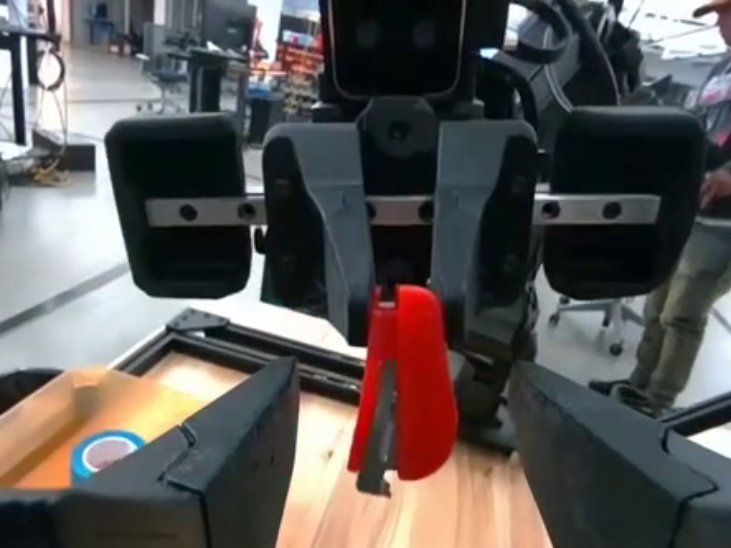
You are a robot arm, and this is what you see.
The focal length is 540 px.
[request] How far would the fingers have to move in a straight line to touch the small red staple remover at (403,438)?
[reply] 0.3in.
